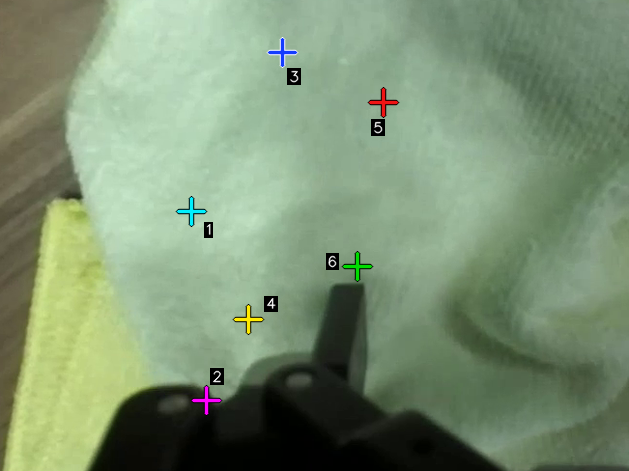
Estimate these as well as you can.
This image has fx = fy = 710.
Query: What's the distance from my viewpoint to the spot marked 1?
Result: about 0.188 meters
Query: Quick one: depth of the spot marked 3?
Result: about 0.184 meters
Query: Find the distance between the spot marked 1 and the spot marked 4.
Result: about 0.034 meters
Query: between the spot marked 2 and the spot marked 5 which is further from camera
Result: the spot marked 5
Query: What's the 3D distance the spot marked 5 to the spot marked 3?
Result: about 0.032 meters
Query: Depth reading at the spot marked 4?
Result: about 0.173 meters
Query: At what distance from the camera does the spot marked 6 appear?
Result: about 0.170 meters
